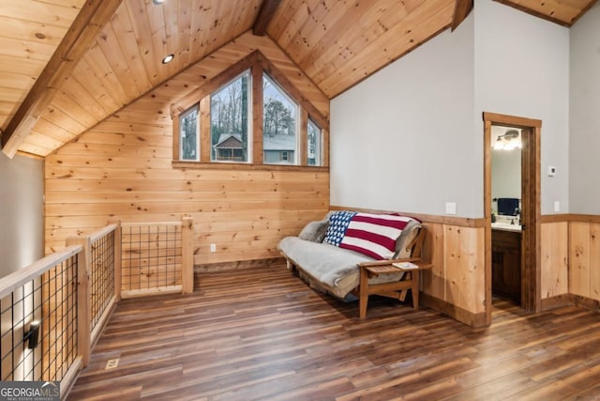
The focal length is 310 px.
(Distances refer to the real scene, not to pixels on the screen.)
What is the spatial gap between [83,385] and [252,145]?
369 centimetres

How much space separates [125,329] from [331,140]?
4008mm

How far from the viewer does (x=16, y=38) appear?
6.36 ft

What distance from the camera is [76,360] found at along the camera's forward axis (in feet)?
7.07

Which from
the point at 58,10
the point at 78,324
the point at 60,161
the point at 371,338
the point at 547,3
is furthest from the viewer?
the point at 60,161

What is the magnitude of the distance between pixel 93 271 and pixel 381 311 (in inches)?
113

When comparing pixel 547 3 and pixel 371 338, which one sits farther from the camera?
pixel 547 3

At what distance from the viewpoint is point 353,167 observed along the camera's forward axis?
188 inches

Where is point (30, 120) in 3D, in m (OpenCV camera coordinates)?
(-2.29, -0.68, 2.65)

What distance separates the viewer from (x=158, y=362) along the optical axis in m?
2.28

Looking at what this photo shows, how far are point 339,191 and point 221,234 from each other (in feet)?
6.62

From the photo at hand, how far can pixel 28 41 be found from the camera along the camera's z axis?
6.49ft

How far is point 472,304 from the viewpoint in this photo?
2898mm

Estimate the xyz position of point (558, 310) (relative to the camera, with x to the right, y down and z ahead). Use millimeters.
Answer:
(2733, 1161, 3309)

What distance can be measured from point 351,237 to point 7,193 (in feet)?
12.1

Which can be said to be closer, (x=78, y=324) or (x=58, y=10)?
(x=58, y=10)

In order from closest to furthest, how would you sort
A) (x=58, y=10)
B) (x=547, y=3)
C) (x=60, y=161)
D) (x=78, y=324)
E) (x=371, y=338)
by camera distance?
(x=58, y=10) < (x=78, y=324) < (x=371, y=338) < (x=547, y=3) < (x=60, y=161)

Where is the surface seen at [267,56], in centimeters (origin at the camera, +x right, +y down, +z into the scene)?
(-52, -233, 507)

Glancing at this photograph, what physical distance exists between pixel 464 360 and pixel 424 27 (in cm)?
314

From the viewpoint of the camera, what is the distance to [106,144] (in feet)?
13.9

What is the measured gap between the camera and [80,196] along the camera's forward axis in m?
4.13

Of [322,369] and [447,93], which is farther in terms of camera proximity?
[447,93]

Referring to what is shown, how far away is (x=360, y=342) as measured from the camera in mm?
2576
